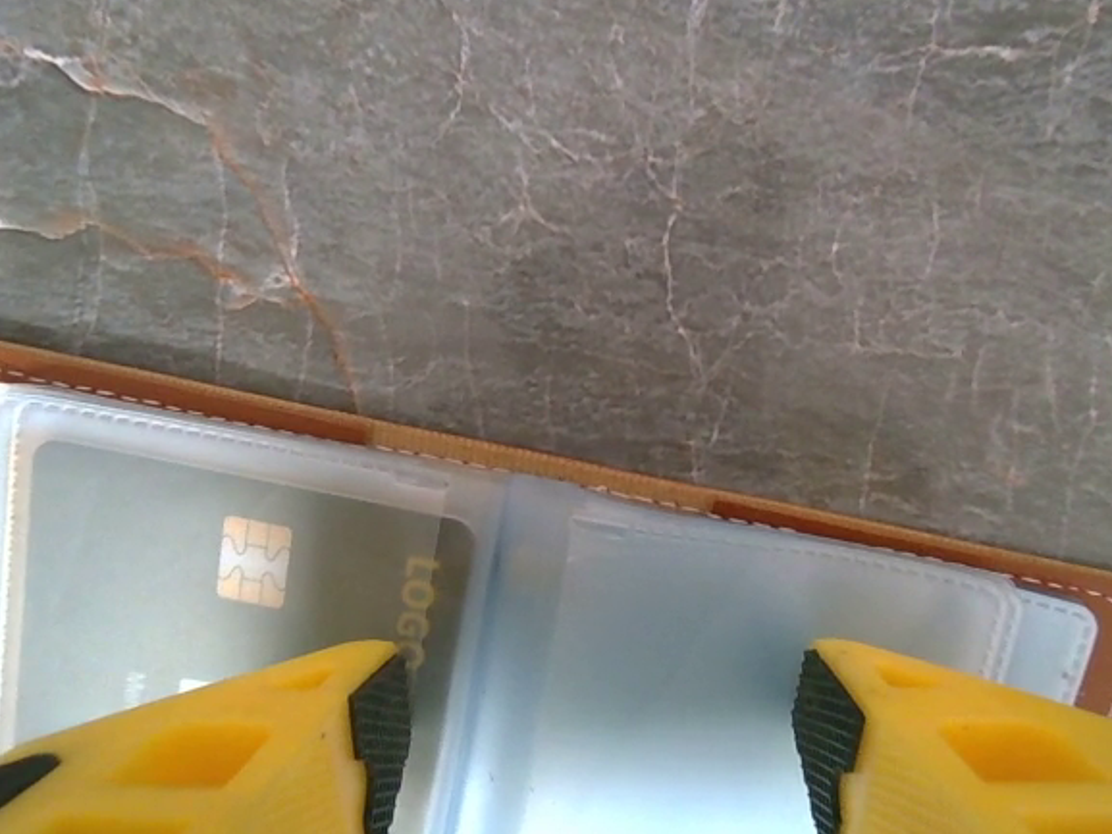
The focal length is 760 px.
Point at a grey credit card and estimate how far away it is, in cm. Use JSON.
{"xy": [176, 576], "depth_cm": 9.3}
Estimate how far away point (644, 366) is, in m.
0.093
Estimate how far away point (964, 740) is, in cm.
7.0
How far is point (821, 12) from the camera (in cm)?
8.4
